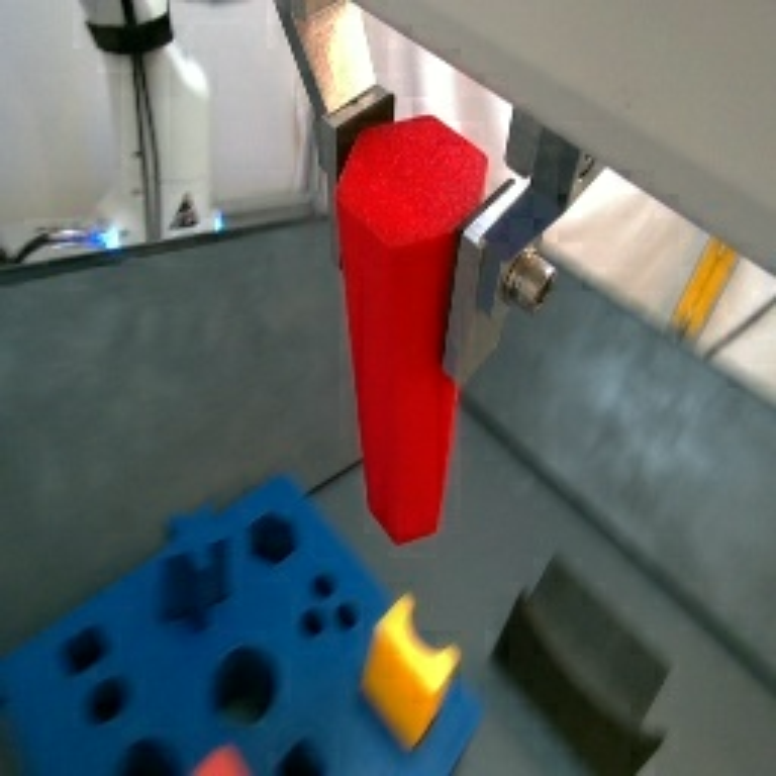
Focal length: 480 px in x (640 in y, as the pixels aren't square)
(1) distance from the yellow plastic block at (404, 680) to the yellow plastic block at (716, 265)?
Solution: ~57.1 centimetres
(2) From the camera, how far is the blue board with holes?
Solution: ~34.0 centimetres
